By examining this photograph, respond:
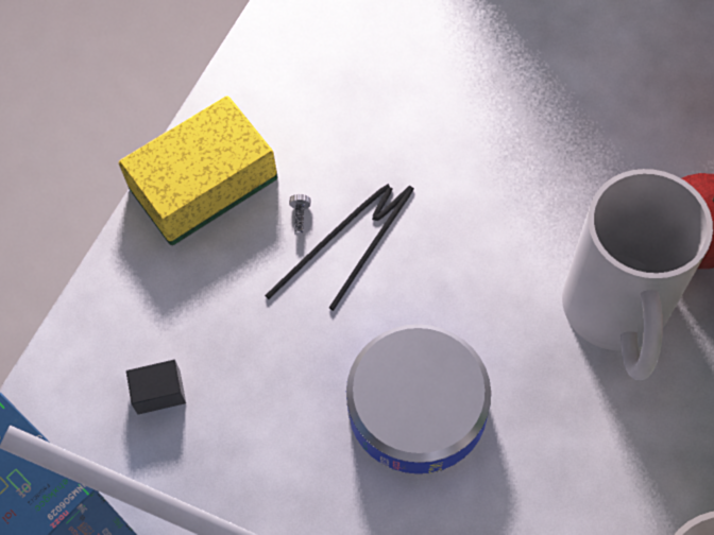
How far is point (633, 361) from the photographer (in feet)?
2.283

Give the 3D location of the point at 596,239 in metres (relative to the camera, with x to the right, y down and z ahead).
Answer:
(0.130, -0.015, 0.649)

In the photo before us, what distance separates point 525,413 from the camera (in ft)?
2.369

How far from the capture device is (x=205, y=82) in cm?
82.9

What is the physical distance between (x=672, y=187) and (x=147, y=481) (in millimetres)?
351

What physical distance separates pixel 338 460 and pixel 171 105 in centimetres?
117.3

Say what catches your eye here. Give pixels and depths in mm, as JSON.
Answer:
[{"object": "block", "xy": [155, 386], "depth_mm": 713}, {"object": "sponge", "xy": [199, 170], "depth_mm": 758}, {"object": "can", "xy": [418, 398], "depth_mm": 691}]

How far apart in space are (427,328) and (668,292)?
0.141 m

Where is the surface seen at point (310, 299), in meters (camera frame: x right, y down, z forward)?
(-0.030, 0.021, 0.757)

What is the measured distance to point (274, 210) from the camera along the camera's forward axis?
2.575 ft

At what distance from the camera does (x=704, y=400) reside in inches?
28.46

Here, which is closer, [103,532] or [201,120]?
[103,532]

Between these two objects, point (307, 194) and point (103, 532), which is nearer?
point (103, 532)

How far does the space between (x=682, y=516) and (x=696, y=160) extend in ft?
0.787

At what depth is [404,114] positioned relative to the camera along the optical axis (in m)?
0.814

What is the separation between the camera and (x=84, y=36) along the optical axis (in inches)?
72.95

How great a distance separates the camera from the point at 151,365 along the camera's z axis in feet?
2.357
